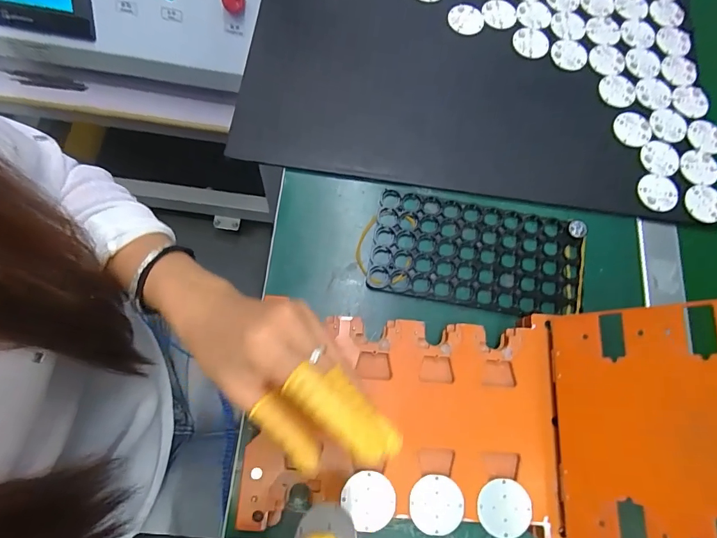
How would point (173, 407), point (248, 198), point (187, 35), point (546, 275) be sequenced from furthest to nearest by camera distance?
point (248, 198)
point (187, 35)
point (173, 407)
point (546, 275)

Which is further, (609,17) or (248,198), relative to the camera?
(248,198)

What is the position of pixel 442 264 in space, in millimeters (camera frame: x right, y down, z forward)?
(76, -3, 381)

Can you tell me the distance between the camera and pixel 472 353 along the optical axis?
334 millimetres

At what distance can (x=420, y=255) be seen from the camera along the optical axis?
38.2cm

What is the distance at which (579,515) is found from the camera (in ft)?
0.92

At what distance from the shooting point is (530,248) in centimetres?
39.8

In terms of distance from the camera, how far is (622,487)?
10.56 inches

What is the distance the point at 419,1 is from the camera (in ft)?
1.60

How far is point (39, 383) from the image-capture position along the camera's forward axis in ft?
0.87

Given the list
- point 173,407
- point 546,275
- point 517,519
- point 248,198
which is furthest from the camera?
point 248,198

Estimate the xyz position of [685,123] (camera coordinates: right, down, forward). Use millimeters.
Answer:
(341, -150, 445)

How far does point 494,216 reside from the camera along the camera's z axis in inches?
15.82

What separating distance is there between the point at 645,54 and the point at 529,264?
291 millimetres

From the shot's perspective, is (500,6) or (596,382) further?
(500,6)

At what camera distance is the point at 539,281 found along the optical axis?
386 millimetres

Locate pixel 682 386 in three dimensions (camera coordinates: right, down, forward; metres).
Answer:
(0.206, 0.076, 0.264)

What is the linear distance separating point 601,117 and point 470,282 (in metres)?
0.24

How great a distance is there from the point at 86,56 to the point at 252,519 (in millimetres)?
662

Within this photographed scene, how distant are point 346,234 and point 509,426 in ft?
0.70

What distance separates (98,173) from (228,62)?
32.7 centimetres

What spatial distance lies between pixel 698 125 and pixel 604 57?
121 millimetres

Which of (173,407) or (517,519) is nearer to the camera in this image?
(517,519)
